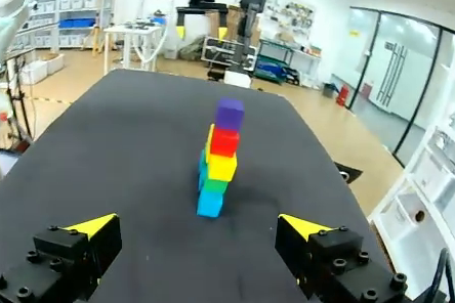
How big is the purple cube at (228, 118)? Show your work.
Actual span ≈ 3.8 cm
Edges: (226, 129), (232, 99)
Apparent span = √((232 - 226)² + (129 - 99)²) = 31 px
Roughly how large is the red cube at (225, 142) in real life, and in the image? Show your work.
Actual span ≈ 3.2 cm
Edges: (211, 139), (237, 145)
Apparent span = √((237 - 211)² + (145 - 139)²) = 27 px
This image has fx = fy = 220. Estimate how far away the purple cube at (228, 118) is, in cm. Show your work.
Depth = focal length · actual span / apparent span = 220 · 3.8 / 31 = 27.0 cm
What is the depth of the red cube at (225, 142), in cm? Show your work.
Depth = focal length · actual span / apparent span = 220 · 3.2 / 27 = 26.1 cm
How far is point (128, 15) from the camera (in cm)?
343.9
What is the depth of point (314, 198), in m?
0.357
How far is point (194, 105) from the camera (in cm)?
57.6
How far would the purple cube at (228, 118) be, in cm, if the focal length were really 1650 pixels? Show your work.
Depth = focal length · actual span / apparent span = 1650 · 3.8 / 31 = 202.3 cm
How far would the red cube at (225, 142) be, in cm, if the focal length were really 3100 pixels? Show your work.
Depth = focal length · actual span / apparent span = 3100 · 3.2 / 27 = 367.4 cm
